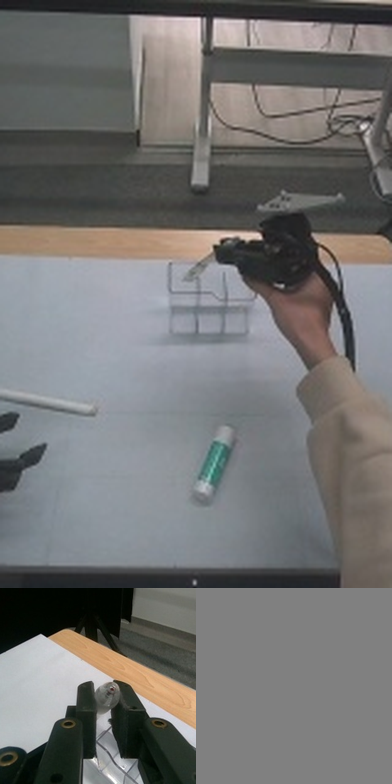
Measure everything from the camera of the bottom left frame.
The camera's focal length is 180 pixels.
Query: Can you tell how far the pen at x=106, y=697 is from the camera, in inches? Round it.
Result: Looks like 3 inches.
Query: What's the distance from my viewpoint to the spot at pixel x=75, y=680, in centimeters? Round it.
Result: Estimated at 40 centimeters.
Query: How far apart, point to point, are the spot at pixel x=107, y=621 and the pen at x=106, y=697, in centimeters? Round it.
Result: Best guess: 142 centimeters.
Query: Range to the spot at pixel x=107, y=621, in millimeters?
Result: It's 1406 millimeters away.
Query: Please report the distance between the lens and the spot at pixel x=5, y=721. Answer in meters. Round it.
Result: Depth: 0.33 meters.
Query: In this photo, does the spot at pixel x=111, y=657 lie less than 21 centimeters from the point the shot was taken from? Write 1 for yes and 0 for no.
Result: 0
